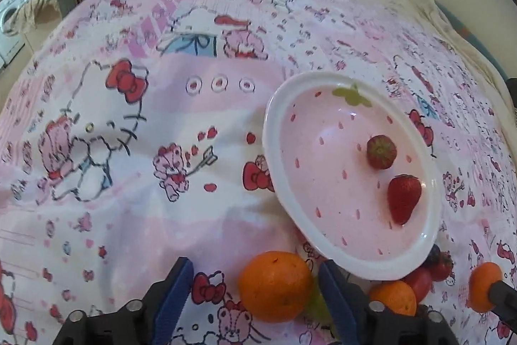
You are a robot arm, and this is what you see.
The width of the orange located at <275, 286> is 1.6 in.
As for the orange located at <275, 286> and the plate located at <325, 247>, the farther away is the plate.
